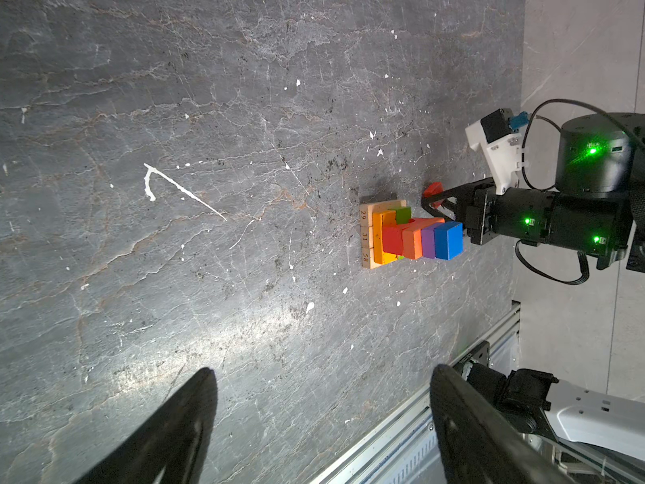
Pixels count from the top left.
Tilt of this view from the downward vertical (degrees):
38°
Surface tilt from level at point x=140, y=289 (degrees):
0°
